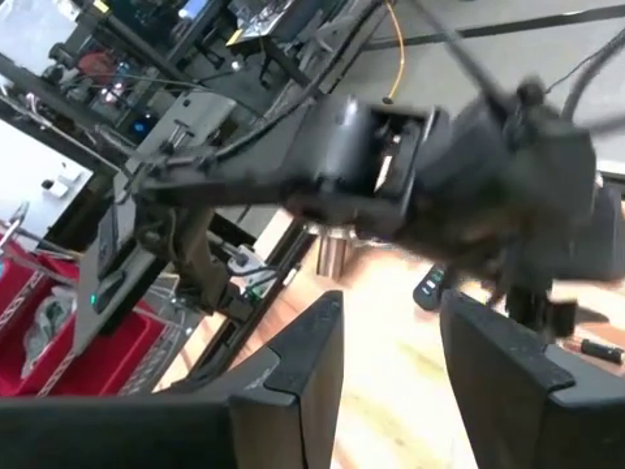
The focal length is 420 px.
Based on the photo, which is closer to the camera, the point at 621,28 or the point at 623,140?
the point at 623,140

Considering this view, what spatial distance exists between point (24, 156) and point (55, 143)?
211 millimetres

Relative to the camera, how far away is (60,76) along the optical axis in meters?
1.142

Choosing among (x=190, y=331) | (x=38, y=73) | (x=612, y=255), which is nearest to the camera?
(x=612, y=255)

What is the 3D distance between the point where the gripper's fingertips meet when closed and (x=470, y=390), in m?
0.030

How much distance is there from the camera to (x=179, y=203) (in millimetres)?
358

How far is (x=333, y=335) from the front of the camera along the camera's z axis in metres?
0.081

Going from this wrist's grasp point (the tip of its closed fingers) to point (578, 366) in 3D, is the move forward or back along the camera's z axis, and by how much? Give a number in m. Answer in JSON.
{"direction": "back", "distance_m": 0.045}

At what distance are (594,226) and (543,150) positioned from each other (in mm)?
74

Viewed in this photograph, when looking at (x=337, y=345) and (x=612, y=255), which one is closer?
(x=337, y=345)

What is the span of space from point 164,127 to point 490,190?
1367mm

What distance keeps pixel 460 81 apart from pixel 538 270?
2.217 meters

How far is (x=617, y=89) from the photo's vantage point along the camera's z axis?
4.804 ft

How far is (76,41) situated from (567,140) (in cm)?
131.5

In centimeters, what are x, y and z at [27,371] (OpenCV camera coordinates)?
(-133.8, 65.2, 214.5)

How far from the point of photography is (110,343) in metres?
2.387

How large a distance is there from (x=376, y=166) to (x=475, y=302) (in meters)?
0.167

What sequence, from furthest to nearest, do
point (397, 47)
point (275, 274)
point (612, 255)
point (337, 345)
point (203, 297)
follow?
point (397, 47) → point (275, 274) → point (203, 297) → point (612, 255) → point (337, 345)

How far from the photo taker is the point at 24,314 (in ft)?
7.138

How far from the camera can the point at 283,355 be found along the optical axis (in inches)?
2.74

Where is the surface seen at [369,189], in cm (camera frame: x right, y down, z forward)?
(3.4, -2.6, 24.4)

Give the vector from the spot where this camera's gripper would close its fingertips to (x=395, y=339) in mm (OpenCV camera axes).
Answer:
(83, 114, 418)

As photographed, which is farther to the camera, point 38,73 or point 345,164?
point 38,73

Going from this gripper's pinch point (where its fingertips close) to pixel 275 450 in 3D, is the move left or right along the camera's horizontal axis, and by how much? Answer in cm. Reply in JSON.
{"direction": "left", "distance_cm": 2.7}

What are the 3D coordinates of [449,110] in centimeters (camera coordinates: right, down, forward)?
(70.9, -64.0, 210.7)

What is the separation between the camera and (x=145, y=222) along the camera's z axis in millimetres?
400

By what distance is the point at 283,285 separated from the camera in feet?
2.495
